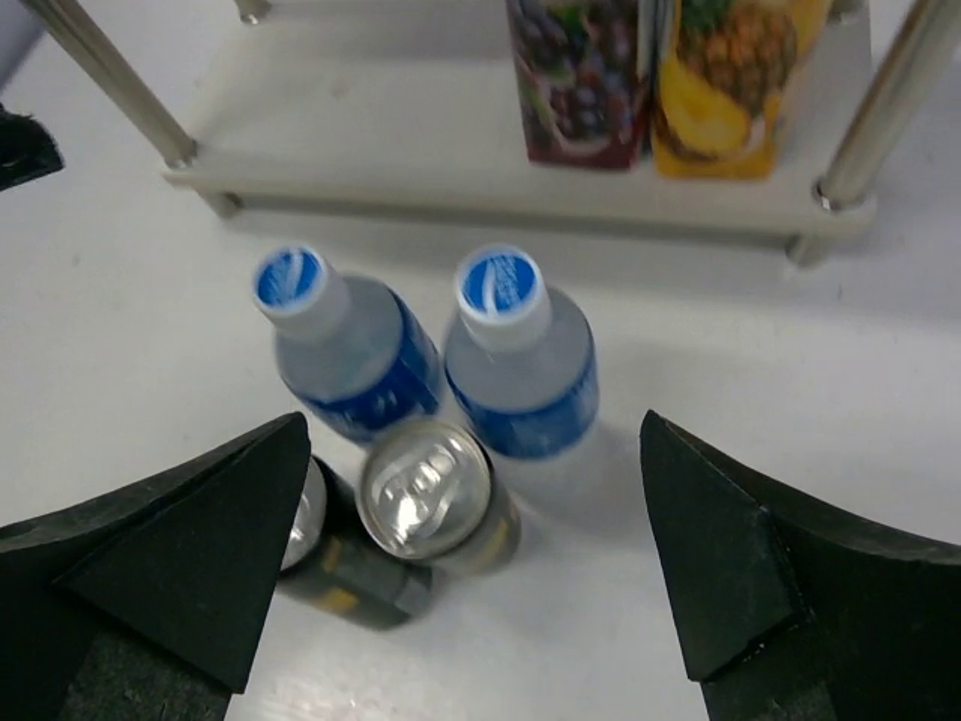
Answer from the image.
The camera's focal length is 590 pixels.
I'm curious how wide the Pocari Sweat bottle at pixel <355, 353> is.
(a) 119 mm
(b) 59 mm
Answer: b
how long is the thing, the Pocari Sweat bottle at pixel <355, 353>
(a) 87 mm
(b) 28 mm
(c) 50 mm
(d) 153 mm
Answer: a
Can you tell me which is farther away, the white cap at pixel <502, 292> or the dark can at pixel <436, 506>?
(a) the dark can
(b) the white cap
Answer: a
